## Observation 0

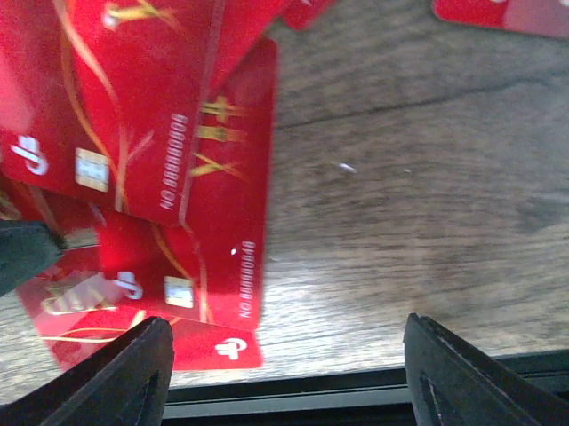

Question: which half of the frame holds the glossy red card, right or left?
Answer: Left

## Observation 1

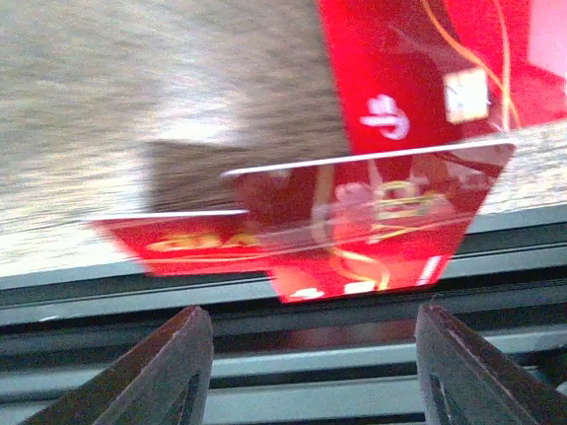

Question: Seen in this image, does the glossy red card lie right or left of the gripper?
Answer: Right

